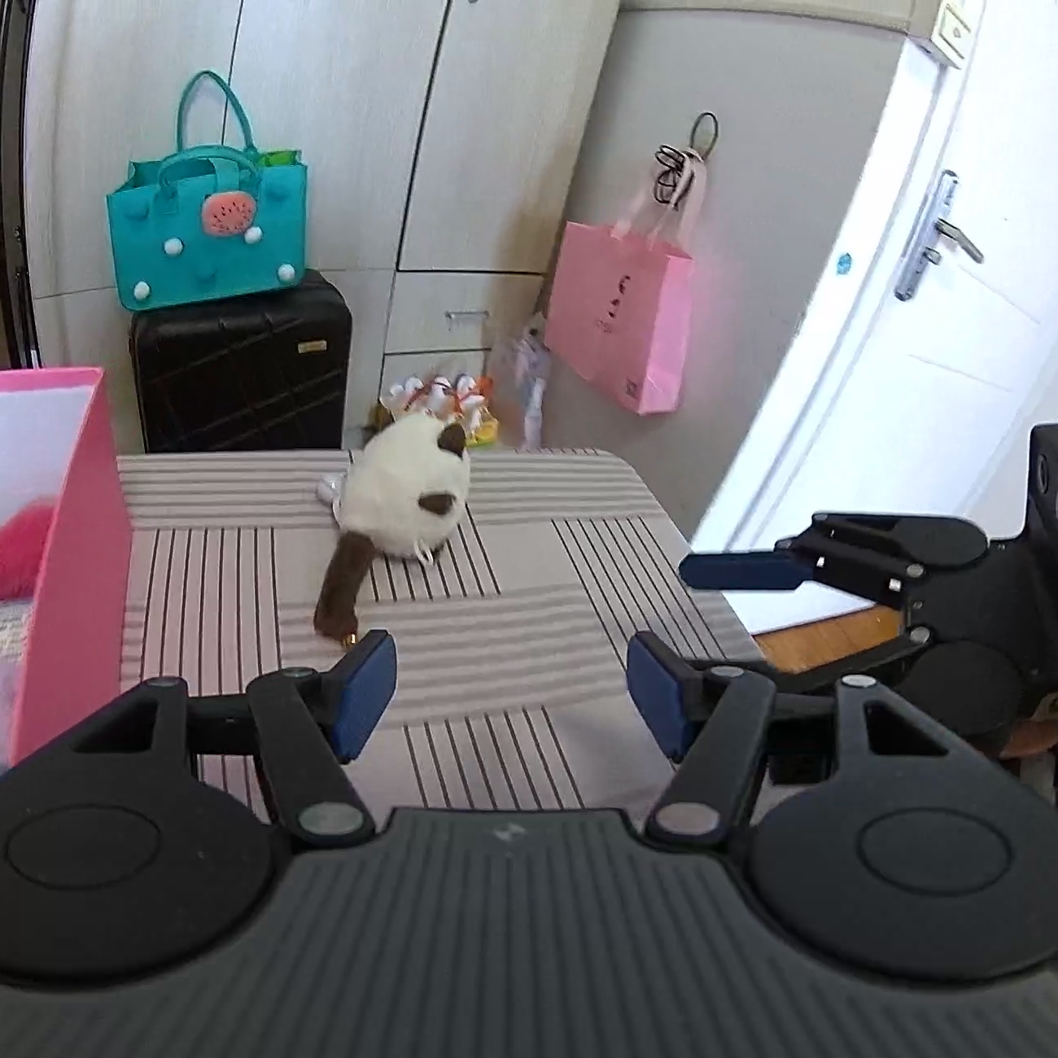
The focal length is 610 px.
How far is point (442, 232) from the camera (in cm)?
109.2
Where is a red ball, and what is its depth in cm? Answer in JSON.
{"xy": [11, 560], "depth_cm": 22.9}
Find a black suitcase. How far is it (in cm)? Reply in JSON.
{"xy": [247, 373], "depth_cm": 85.7}
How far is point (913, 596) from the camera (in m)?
0.19
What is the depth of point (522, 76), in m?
0.93
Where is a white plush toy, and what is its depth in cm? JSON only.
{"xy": [400, 501], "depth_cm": 31.6}
